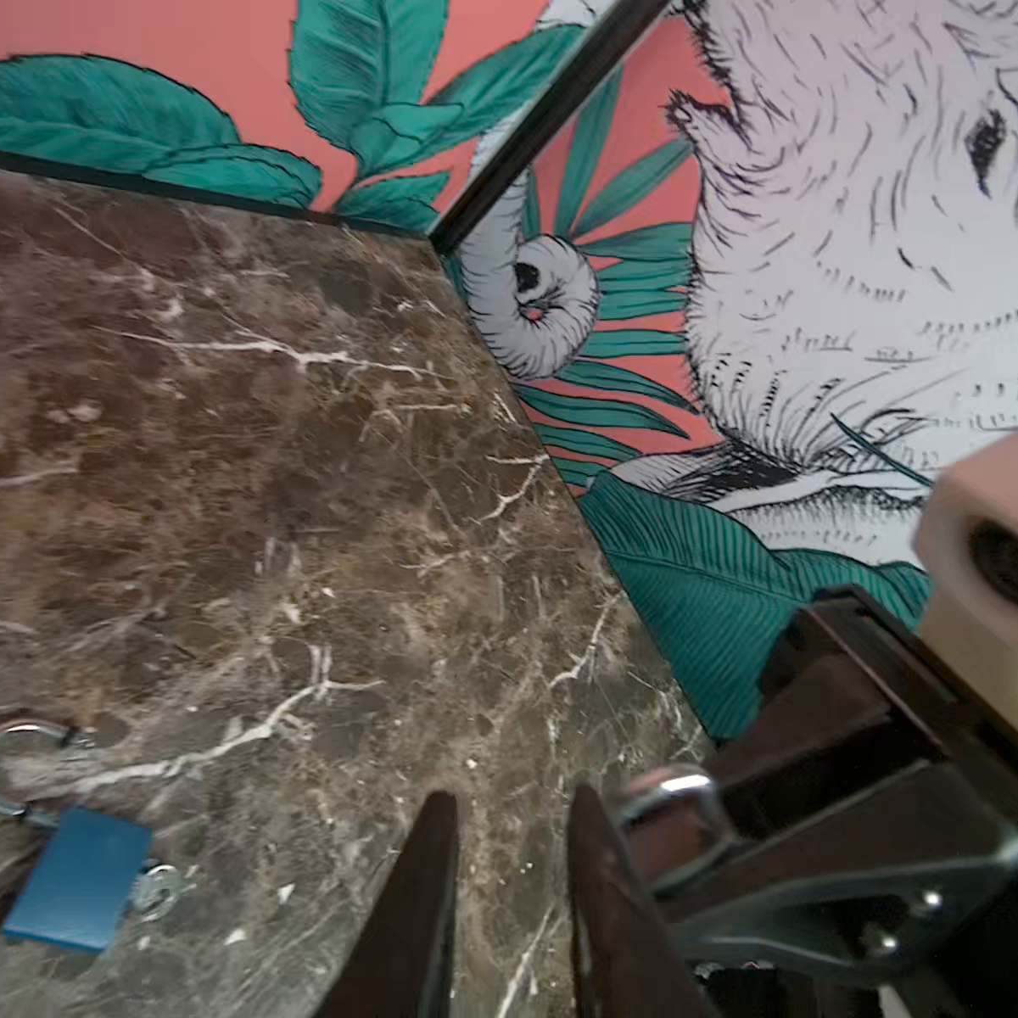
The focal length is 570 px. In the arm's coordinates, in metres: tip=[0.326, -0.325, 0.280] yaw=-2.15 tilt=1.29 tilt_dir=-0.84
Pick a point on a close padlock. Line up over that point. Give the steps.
Close padlock: at (94, 875)
Where the gripper would land: (81, 955)
Error right in the image ≈ -0.007 m, ignoring height (the point only appears right of the landing spot because of the viewpoint)
Error up in the image ≈ 0.024 m
Image right, in the arm's axes = (cos(yaw), sin(yaw)) = (cos(-2.15), sin(-2.15)) = (-0.547, -0.837)
Image up, in the arm's axes = (-sin(yaw), cos(yaw)) = (0.837, -0.547)
Move = error right × image right + error up × image up = -0.007 × (-0.547, -0.837) + 0.024 × (0.837, -0.547) = (0.024, -0.007) m
Goal = tip + move = (0.326, -0.325) + (0.024, -0.007) = (0.350, -0.332) m
Length of the move = √(0.024² + (-0.007)²) = 0.025 m
Lined up to begin with (within 0.02 m)? 0.025 ≥ 0.02, so no
